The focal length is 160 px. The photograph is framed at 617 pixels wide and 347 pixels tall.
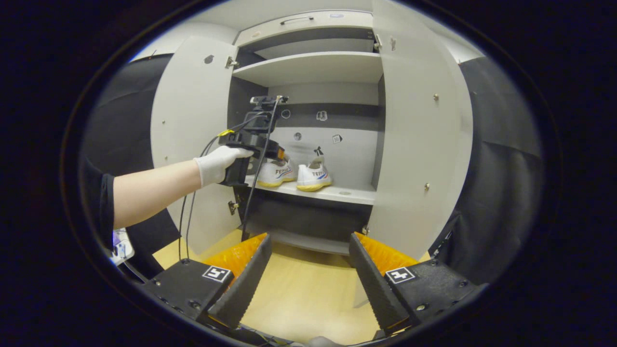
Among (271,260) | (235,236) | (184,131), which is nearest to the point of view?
(184,131)

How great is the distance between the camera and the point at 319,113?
590 mm

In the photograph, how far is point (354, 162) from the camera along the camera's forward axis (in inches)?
24.31

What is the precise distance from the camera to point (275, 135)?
679 mm

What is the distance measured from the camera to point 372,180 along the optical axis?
582 mm

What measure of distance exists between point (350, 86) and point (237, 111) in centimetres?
45.2

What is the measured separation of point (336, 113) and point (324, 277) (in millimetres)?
703

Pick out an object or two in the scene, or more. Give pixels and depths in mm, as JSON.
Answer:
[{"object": "cabinet", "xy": [308, 62], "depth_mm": 345}]

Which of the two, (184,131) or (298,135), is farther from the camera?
(298,135)

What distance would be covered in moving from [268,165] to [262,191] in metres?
0.297

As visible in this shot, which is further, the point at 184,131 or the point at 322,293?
the point at 322,293

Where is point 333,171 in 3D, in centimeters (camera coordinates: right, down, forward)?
(9.9, -2.7, 65.8)

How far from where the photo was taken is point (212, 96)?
1.080 feet

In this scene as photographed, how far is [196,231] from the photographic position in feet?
1.097

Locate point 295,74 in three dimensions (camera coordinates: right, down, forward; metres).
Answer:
(-0.056, -0.430, 0.450)

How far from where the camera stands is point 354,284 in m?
0.380

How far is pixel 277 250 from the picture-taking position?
55.9cm

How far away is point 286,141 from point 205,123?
38.5 cm
